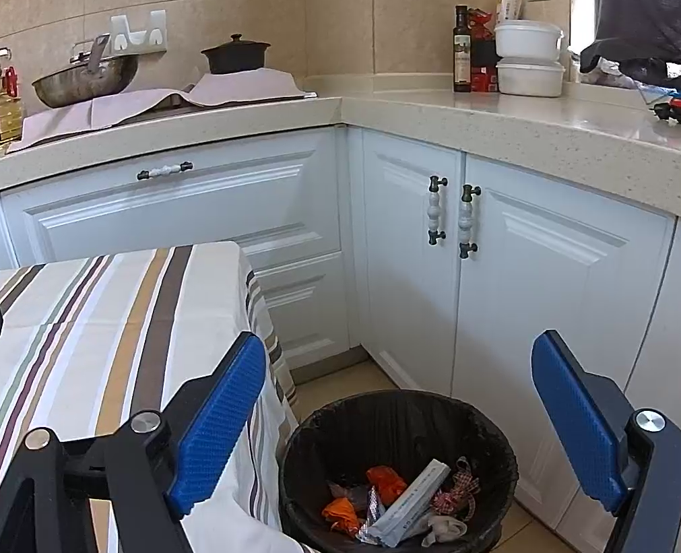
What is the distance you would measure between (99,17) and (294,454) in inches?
52.66

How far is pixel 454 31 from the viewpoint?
89.5 centimetres

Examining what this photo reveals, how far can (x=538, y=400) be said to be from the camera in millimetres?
576

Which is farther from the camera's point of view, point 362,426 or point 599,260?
point 362,426

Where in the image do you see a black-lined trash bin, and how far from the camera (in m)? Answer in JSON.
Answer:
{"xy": [399, 415], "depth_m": 0.557}

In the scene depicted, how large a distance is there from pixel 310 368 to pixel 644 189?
998mm

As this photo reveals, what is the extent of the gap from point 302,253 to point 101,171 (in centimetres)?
51.0

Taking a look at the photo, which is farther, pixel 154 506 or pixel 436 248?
pixel 436 248

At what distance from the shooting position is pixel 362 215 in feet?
3.155

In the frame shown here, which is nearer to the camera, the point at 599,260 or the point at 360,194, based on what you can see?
the point at 599,260

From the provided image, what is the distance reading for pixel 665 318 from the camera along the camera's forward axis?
0.351m

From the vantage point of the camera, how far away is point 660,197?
11.85 inches

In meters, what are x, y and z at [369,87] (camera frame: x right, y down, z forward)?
(0.065, -0.478, 0.981)

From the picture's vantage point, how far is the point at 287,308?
1.059 meters

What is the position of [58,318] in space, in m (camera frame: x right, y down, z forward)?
(-0.362, 0.063, 0.440)

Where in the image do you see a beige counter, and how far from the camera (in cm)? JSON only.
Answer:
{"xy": [601, 133], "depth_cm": 34.4}

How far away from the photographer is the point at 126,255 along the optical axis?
60.4cm

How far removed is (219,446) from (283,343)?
1019 millimetres

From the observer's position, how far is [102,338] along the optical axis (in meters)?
0.402
